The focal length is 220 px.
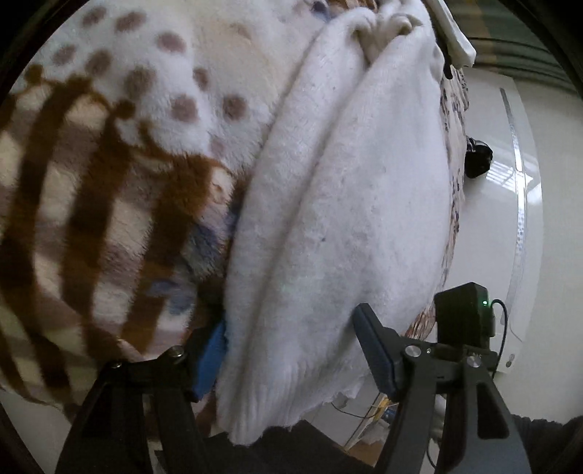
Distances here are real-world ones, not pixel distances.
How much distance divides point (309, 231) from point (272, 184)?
0.078 ft

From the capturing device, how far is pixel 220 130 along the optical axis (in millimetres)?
73

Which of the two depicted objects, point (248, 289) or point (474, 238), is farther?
point (474, 238)

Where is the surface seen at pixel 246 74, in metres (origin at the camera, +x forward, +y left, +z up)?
(0.071, 0.020, 0.072)

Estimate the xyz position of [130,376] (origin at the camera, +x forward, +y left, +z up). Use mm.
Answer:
(54, 59, -47)

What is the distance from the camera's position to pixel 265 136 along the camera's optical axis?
8.3 centimetres

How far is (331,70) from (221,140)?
2.86 inches

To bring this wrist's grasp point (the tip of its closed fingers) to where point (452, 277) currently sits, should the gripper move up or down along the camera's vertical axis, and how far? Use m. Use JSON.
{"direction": "down", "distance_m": 0.095}

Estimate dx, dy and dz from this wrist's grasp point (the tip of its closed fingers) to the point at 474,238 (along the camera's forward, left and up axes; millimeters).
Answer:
(590, -774, 70)

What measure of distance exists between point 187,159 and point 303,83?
0.208ft

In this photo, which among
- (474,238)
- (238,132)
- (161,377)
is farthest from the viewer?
(474,238)

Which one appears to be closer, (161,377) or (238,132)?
(161,377)

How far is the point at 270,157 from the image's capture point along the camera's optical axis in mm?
84

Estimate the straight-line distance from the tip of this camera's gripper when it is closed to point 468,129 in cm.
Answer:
127.4

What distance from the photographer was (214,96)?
6.6cm

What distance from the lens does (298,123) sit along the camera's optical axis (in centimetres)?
8.5

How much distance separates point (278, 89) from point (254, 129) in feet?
0.080

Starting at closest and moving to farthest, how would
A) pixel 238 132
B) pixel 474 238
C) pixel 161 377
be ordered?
pixel 161 377, pixel 238 132, pixel 474 238

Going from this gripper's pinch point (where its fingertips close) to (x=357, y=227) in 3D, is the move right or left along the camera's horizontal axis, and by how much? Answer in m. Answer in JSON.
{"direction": "right", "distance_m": 0.030}

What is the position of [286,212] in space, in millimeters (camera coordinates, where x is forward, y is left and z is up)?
(89, 3, 13)

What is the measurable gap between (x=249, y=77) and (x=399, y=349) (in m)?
0.127

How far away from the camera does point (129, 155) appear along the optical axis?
0.170 ft

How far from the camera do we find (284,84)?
8.3 centimetres

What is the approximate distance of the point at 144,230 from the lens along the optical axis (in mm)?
63

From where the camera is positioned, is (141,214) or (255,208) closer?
(141,214)

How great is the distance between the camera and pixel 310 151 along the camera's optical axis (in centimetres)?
8.9

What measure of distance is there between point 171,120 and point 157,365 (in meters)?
0.086
